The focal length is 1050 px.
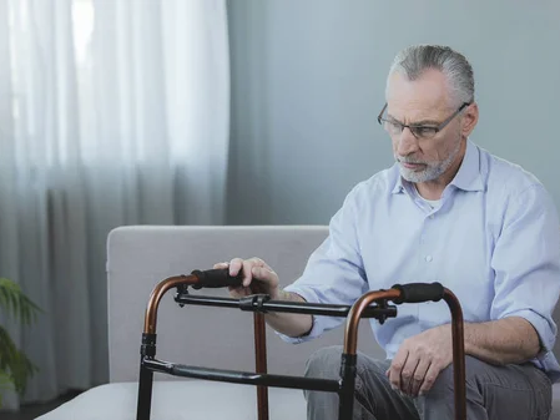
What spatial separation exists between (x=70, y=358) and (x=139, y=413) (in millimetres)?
2731

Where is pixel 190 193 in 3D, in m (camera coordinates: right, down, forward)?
(-0.38, -0.07, 4.42)

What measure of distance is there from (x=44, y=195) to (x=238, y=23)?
124 cm

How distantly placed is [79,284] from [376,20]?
5.71 feet

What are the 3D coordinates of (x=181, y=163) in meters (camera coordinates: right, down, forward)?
(-0.41, -0.19, 4.40)

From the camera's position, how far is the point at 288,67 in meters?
4.70

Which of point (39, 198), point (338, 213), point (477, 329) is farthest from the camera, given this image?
point (39, 198)

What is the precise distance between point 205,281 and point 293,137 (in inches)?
126

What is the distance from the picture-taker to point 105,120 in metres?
4.17

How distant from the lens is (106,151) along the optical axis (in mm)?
4165

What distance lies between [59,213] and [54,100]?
0.44 metres

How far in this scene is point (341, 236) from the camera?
6.62 feet

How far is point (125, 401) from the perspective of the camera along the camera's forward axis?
7.05 feet

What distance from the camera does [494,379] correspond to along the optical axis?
5.40 ft

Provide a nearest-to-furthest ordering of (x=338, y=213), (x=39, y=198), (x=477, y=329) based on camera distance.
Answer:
(x=477, y=329) < (x=338, y=213) < (x=39, y=198)

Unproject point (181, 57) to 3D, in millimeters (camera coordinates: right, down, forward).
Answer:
(-410, -633, 4374)

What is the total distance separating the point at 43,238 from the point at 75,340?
43cm

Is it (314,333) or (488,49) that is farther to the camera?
(488,49)

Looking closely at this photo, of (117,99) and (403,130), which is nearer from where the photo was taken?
(403,130)

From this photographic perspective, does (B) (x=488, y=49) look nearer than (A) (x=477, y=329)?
No

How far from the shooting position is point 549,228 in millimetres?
1789

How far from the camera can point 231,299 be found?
143 centimetres

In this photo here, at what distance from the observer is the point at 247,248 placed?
2327mm
